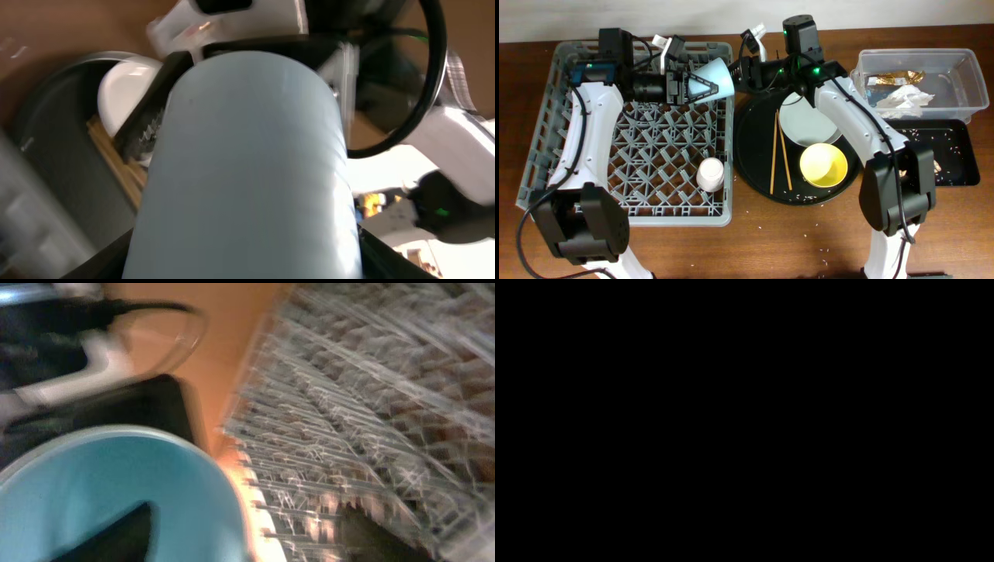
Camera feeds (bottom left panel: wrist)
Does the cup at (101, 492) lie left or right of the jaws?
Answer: left
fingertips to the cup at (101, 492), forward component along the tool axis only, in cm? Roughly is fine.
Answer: 5
